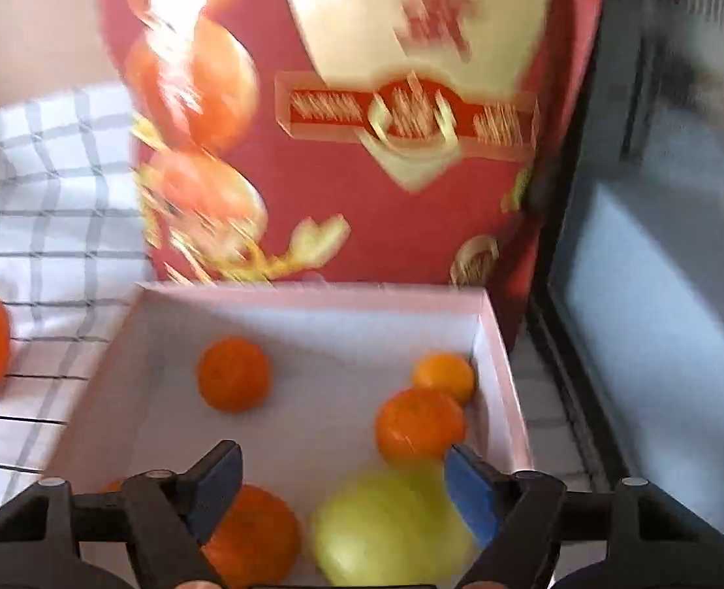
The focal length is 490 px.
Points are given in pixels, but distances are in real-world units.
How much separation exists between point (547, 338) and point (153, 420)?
242mm

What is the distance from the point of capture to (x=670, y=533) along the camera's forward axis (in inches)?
2.52

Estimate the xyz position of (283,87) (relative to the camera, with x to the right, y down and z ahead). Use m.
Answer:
(-0.035, -0.095, 0.207)

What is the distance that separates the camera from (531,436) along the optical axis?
0.259 meters

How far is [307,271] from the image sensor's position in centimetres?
25.4

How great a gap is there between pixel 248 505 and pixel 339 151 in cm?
16.0

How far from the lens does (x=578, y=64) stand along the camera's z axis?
0.194 meters

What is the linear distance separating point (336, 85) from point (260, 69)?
36 mm

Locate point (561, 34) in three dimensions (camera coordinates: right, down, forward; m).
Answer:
(0.090, -0.119, 0.185)

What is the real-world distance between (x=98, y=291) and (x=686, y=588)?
0.376 m

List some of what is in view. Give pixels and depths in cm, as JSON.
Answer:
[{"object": "orange", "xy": [265, 539], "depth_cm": 17.1}, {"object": "blurred yellow-green fruit", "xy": [389, 533], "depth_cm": 16.1}, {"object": "open pink-rimmed box", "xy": [497, 352], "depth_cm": 22.5}, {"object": "lid", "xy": [402, 116], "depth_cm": 20.6}]

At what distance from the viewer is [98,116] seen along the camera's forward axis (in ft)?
1.006

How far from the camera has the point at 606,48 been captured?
0.224 metres

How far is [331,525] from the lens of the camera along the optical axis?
0.571ft

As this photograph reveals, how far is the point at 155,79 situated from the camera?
222mm

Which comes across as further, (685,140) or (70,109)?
(70,109)

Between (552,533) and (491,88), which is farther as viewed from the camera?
(491,88)
